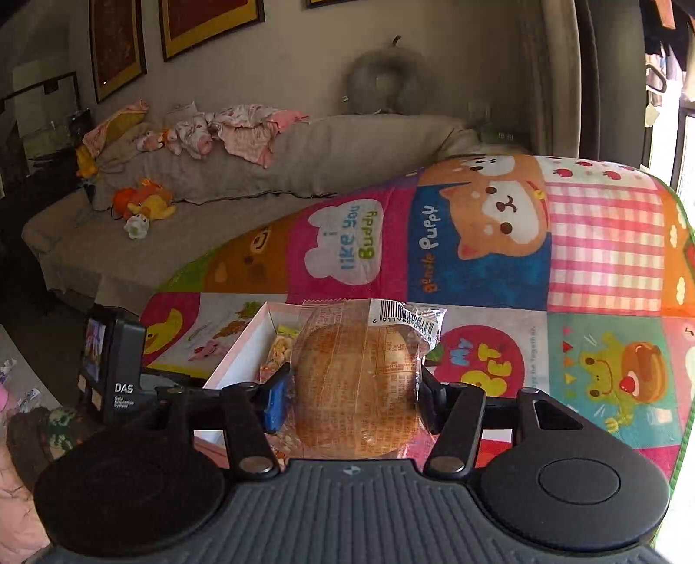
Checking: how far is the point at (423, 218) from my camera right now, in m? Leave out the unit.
0.436
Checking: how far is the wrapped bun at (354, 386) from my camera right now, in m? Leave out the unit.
0.113
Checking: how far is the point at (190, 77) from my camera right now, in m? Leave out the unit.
1.258
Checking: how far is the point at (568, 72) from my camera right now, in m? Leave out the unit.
0.471
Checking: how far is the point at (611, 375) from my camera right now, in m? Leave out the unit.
0.295
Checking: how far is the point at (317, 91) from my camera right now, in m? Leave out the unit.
1.120
